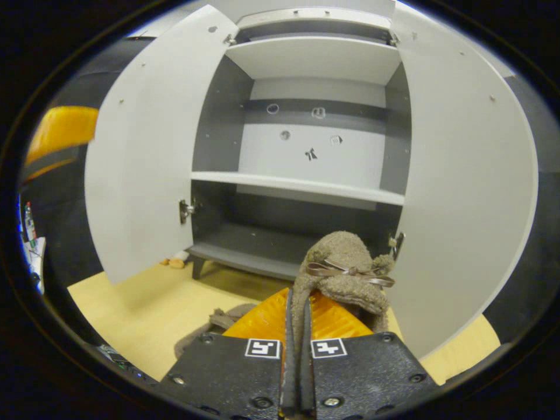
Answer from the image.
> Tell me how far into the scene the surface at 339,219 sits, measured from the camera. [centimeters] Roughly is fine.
55 cm
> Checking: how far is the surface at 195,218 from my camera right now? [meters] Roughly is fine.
0.44 m
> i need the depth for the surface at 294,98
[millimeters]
554 mm
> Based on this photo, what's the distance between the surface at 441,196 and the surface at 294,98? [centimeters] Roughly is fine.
60 cm
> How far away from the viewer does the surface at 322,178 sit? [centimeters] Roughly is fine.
59 cm
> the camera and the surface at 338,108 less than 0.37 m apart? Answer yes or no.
No
